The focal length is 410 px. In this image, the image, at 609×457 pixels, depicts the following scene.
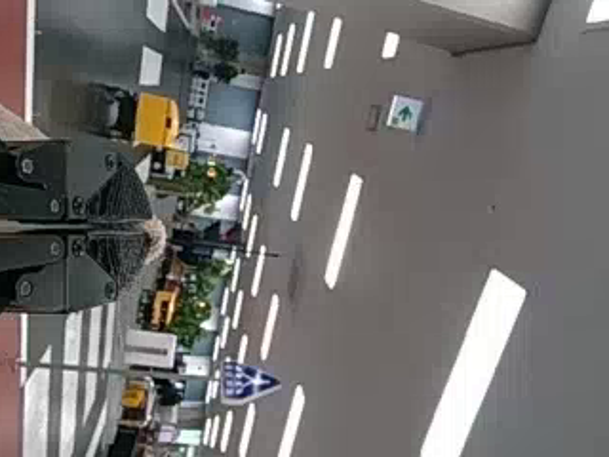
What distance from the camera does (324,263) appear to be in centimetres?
504.3

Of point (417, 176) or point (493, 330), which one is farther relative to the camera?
point (417, 176)

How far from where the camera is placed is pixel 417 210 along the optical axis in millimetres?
3037

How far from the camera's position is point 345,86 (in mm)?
5279

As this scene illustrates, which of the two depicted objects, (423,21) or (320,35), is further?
(320,35)

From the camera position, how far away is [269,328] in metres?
7.440

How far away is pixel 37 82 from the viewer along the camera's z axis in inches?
106.28

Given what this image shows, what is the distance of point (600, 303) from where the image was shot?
158.9 centimetres

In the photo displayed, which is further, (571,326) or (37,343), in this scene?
(37,343)

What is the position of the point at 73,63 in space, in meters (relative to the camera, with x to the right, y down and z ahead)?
(-1.905, -1.357, 3.293)

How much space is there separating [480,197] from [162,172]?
752.9 centimetres

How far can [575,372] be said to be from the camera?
5.391 ft

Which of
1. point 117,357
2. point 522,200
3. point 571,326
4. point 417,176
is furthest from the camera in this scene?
point 117,357

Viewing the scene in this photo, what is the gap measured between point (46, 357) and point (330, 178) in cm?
366.2

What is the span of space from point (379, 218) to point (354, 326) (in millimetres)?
1027

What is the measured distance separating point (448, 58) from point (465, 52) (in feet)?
0.787

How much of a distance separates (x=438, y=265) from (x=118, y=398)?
282.41 inches

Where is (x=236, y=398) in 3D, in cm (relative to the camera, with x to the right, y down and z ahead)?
(-52.0, 130.6, 313.8)

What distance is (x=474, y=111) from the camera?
8.320 feet

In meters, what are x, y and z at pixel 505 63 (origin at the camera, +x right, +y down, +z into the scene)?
(1.124, -0.924, 2.332)

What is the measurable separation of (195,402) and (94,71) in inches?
371.17

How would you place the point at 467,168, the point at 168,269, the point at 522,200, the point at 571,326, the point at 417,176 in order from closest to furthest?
the point at 571,326 < the point at 522,200 < the point at 467,168 < the point at 417,176 < the point at 168,269

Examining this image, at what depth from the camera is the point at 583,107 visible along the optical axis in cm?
179.4
